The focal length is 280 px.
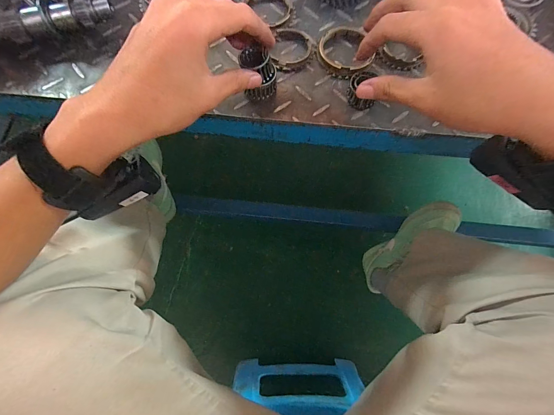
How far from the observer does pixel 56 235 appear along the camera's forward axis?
0.990 ft

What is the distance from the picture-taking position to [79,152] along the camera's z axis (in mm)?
184

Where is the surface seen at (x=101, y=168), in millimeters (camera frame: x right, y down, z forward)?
(-130, -29, 206)

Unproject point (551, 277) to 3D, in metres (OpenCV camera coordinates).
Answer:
(0.263, 0.068, 0.266)

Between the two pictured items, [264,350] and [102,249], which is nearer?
[102,249]

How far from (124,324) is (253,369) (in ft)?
1.929

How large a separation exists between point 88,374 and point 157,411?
0.081m

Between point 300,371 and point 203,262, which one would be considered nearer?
point 300,371

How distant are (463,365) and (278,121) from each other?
30.9 cm

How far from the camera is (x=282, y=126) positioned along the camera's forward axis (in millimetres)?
293

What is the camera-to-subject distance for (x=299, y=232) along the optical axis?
978mm

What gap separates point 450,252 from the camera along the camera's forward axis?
18.03 inches

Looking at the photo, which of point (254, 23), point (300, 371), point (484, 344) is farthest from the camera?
point (300, 371)

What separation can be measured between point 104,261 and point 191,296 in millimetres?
632

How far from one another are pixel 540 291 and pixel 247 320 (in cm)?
76.1

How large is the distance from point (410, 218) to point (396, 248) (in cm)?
7.7

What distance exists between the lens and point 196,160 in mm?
969

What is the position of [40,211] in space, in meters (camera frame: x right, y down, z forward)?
(-0.167, 0.003, 0.196)

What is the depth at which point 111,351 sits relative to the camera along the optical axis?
9.29 inches

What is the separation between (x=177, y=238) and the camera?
2.961 feet

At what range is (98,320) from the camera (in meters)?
0.243

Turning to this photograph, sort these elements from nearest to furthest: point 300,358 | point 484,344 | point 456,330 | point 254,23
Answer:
point 254,23
point 484,344
point 456,330
point 300,358

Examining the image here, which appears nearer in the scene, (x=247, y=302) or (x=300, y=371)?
(x=300, y=371)
